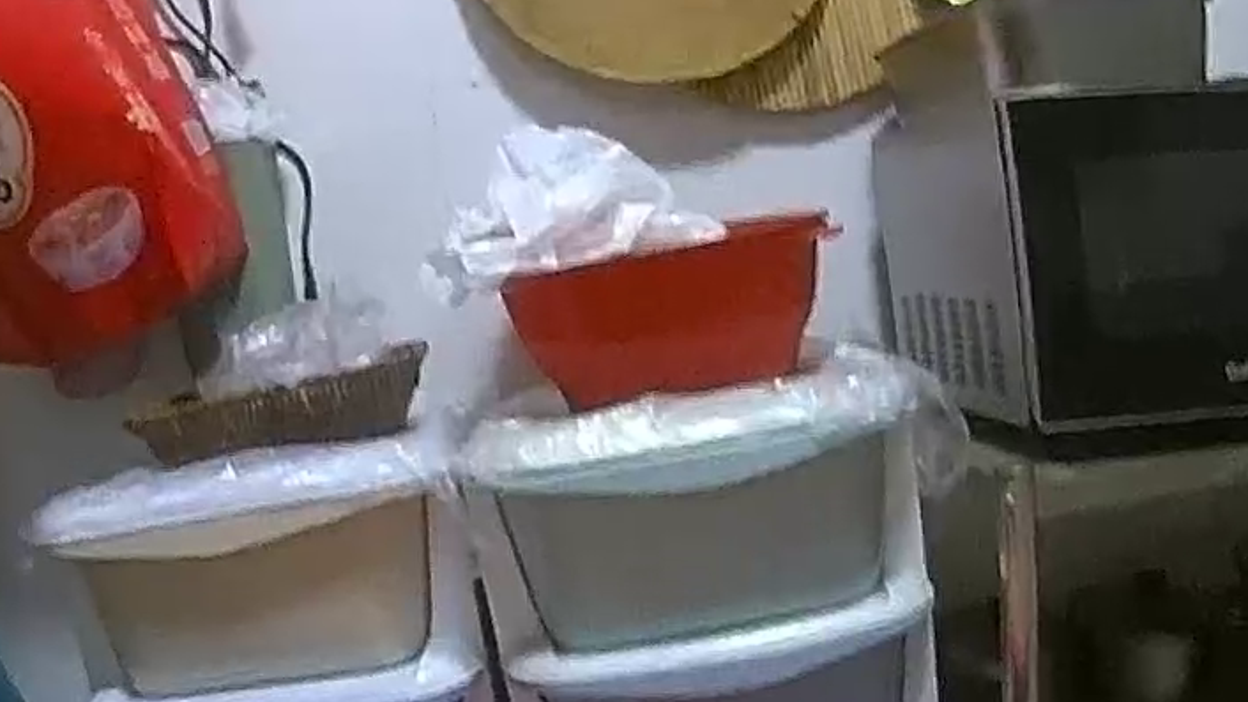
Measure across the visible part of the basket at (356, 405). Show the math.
True span ≈ 22.7 cm
Opposite edges: (147, 448), (416, 384)
Span in pixels = √((416 - 147)² + (448 - 384)²) = 277 px
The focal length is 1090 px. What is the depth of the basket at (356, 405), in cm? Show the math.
Depth = focal length × true span / span in pixels = 1090 × 22.7 / 277 = 89.3 cm
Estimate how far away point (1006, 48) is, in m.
0.750
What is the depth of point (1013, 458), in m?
0.819
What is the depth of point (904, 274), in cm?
100.7
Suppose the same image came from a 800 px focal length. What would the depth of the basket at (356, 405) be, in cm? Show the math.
Depth = focal length × true span / span in pixels = 800 × 22.7 / 277 = 65.6 cm
